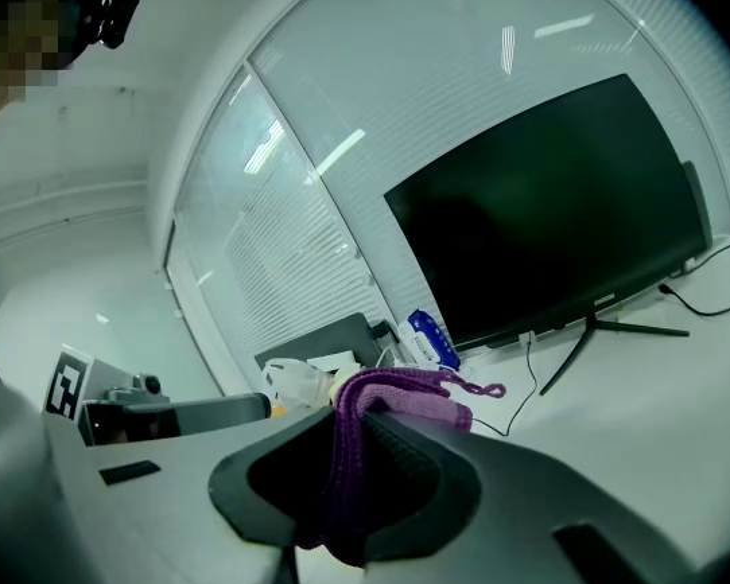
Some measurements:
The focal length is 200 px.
Quick one: depth of the surface at (313, 180)? No need to be exact. Write numbers in words.
Answer: sixty-two centimetres
How far into the scene is the surface at (200, 167), counting from the camera? No need to be exact. Write numbers in words.
Answer: ninety-three centimetres
Estimate the real-world distance between the surface at (237, 384) and the surface at (322, 115). No need to be exact. Write numbers in words.
Answer: one hundred eighty-four centimetres
closer to camera: the surface at (187, 180) or the surface at (237, 384)?
Answer: the surface at (187, 180)
distance from camera to the surface at (200, 331)? No need to be exact. Write numbers in words.
Answer: one hundred fifty-three centimetres
What's the depth of the surface at (406, 333) in this frame? No need to be exact. Write numbers in words.
Answer: fifty-eight centimetres
